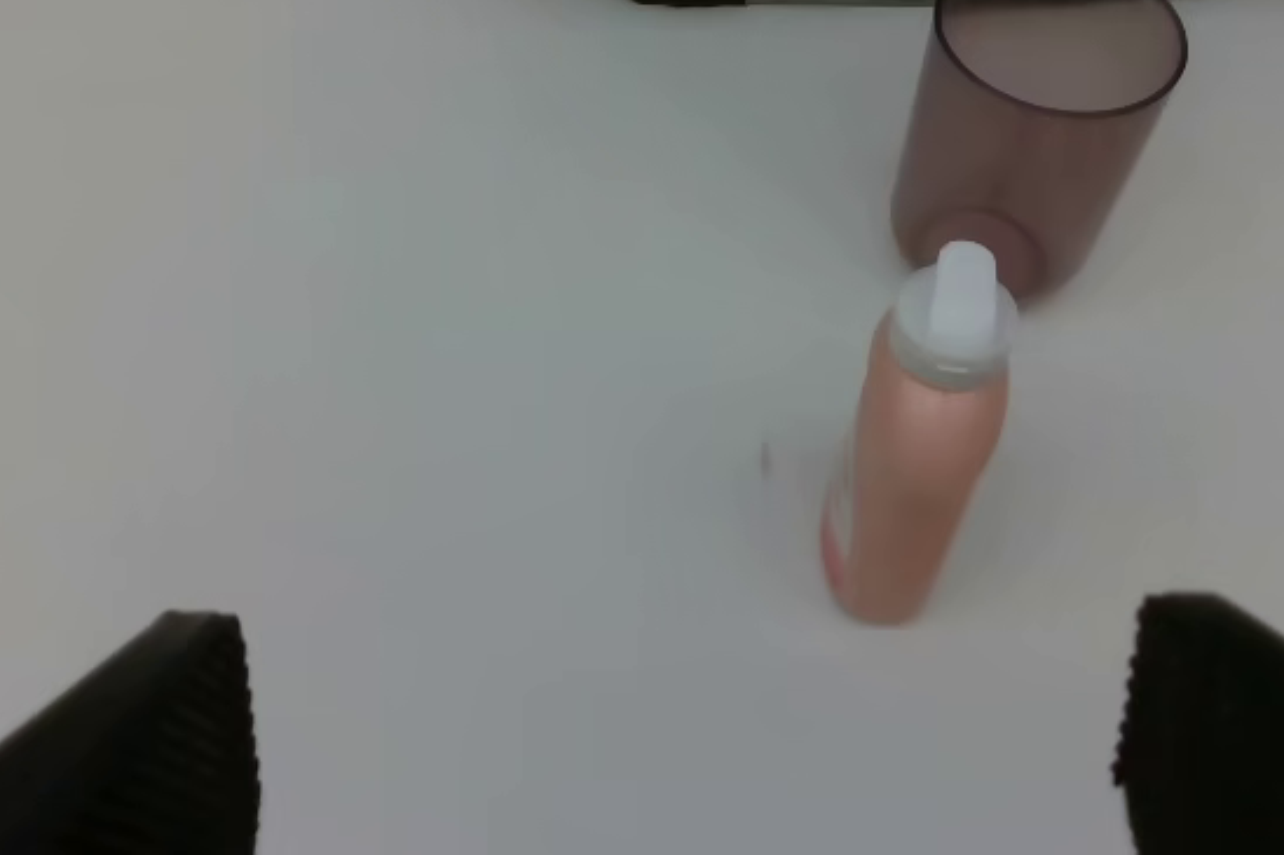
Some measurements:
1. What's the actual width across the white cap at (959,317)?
That'd be about 2.7 centimeters.
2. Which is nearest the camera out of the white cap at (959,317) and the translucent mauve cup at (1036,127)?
The white cap is closer to the camera.
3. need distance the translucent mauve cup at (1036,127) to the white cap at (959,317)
roughly 8.8 centimeters
